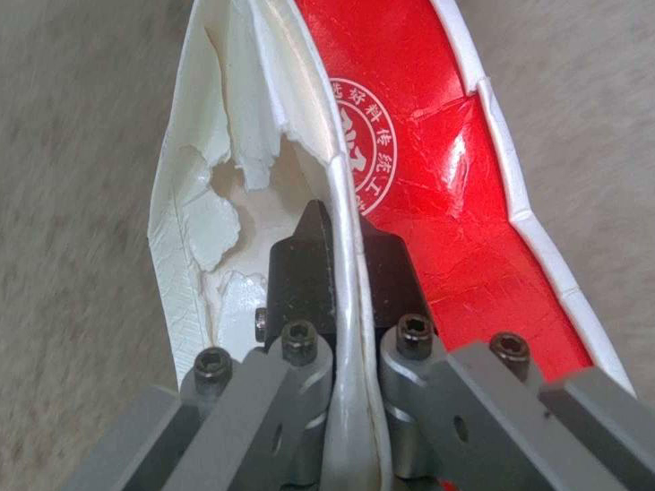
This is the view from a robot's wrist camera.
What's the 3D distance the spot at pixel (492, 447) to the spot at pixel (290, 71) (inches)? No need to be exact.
About 3 inches.

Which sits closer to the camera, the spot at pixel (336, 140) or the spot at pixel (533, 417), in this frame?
The spot at pixel (533, 417).

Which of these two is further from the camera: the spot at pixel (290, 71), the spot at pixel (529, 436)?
The spot at pixel (290, 71).

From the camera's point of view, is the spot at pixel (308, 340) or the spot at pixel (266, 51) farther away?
The spot at pixel (266, 51).

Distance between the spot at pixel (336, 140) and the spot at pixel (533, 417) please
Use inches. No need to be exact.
About 3 inches.

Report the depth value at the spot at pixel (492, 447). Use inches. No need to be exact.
About 3 inches.

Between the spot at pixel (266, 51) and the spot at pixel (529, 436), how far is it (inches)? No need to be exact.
About 4 inches.

